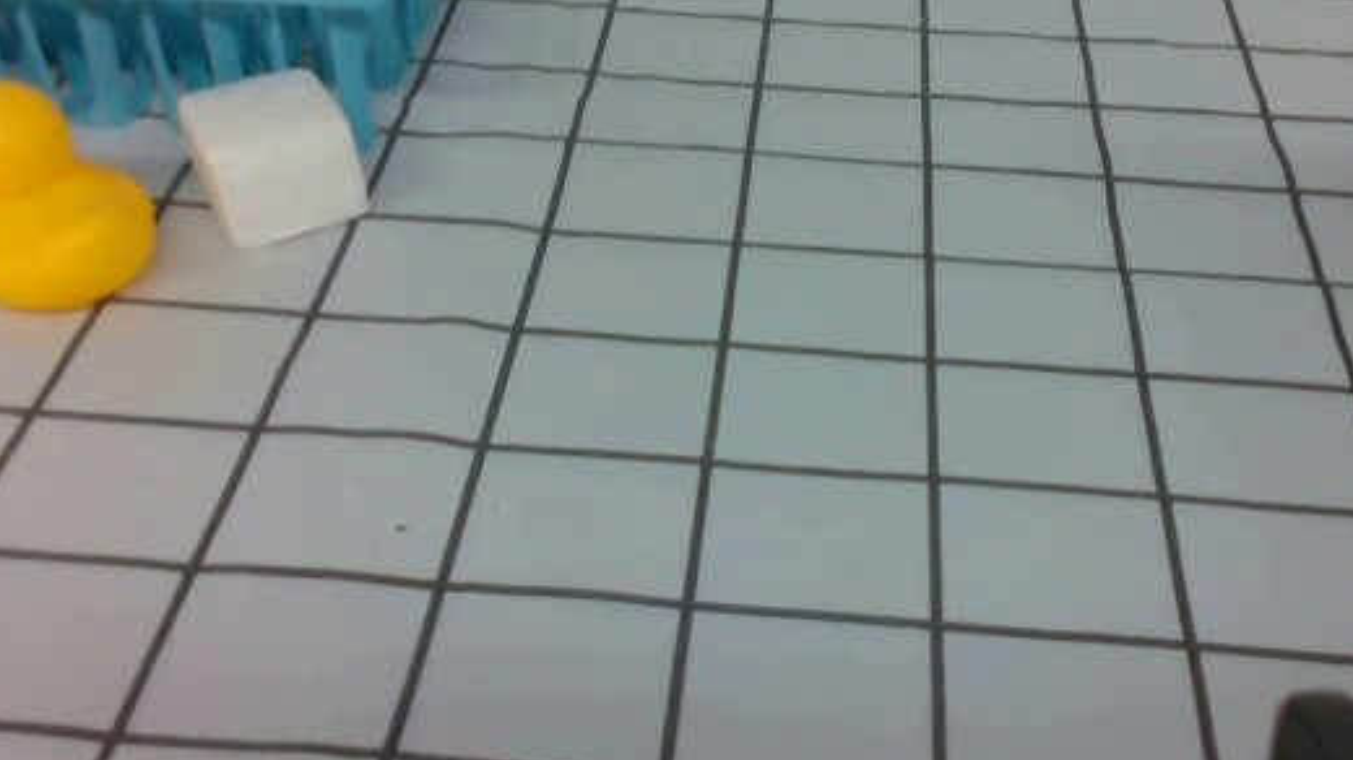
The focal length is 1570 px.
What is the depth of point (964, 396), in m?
0.30
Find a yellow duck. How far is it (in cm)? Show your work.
Location: (45, 232)
Opposite edges: (42, 92), (51, 310)
Size in the image = sqrt((51 - 42)^2 + (310 - 92)^2) = 218 px
Physical size ≈ 4.2 cm
Depth = focal length * physical size / size in the image = 1570 * 4.2 / 218 = 30.2 cm
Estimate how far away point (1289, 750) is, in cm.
10.9
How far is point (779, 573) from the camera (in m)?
0.27
